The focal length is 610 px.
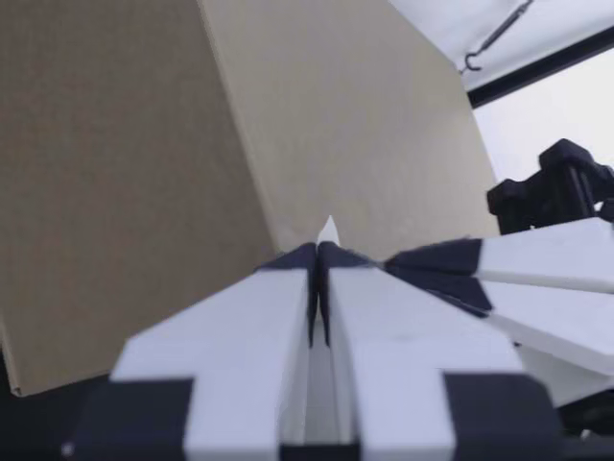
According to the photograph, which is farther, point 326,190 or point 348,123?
point 348,123

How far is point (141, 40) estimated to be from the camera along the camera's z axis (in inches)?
7.54

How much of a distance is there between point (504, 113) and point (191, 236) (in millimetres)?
601

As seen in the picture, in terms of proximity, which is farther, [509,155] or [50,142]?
[509,155]

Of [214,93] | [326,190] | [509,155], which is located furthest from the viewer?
[509,155]

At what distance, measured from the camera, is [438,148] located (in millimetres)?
373

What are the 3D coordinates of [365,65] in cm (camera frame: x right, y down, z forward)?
(1.9, -7.9, 29.9)

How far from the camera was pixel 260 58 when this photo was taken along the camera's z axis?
19.9cm

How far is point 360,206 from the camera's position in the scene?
23.2 cm

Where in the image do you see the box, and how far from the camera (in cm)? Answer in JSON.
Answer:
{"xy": [145, 191], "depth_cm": 18.7}

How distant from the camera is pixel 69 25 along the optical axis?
0.208 metres

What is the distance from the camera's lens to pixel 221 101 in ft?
0.576

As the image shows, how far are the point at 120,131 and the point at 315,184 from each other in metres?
0.064

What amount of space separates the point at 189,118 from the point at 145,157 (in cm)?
2.0

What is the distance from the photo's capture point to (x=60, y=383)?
0.199 metres

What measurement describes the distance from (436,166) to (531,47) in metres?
0.352

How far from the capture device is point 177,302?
180 mm

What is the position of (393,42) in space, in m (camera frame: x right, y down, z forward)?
(0.041, -0.111, 0.370)
